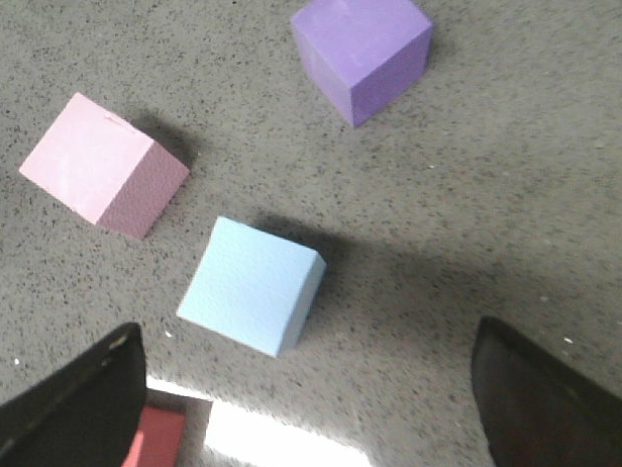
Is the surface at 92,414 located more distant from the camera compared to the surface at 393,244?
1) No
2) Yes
1
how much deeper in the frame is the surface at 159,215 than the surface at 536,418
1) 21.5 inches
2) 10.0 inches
2
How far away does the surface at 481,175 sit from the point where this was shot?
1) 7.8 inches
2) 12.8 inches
2
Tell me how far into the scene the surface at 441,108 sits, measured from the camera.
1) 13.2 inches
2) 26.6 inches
1
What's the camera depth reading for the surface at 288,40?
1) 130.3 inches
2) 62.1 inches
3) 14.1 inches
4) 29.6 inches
3
